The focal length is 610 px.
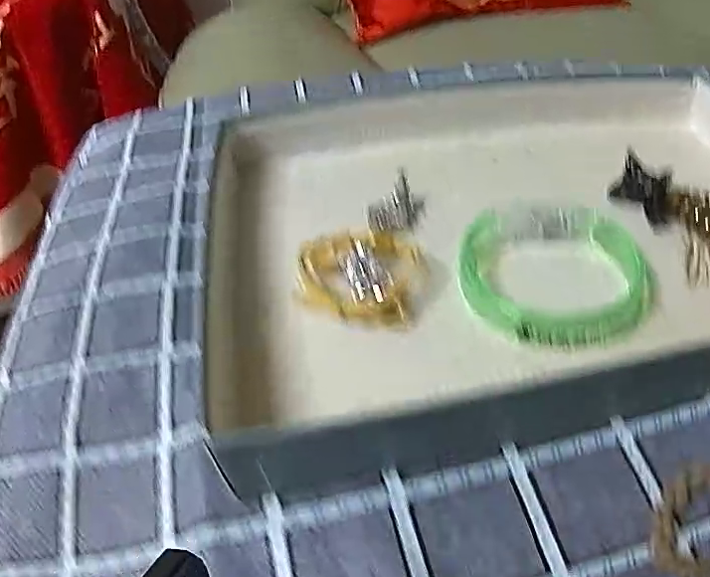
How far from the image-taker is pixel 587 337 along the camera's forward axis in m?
0.21

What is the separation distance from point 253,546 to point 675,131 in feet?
1.10

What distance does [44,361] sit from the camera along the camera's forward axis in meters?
0.24

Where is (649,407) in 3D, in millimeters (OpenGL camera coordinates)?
(100, -39, -190)

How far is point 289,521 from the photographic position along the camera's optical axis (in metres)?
0.18

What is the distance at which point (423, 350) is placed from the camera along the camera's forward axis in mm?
222

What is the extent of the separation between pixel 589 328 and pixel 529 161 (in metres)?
0.13

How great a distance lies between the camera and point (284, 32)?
2.396ft

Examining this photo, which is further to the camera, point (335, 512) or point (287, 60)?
point (287, 60)

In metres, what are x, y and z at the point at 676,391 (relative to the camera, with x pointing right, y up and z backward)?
(0.108, -0.033, -0.184)

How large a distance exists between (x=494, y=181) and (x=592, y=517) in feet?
0.60

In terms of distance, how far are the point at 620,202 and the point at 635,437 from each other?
13.7cm

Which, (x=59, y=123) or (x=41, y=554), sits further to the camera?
(x=59, y=123)

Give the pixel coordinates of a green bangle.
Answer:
(554, 276)

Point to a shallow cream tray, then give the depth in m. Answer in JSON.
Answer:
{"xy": [557, 384], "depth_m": 0.168}

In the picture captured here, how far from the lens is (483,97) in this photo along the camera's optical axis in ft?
1.09

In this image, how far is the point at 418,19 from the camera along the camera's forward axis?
2.599 feet

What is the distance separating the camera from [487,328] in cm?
22.7
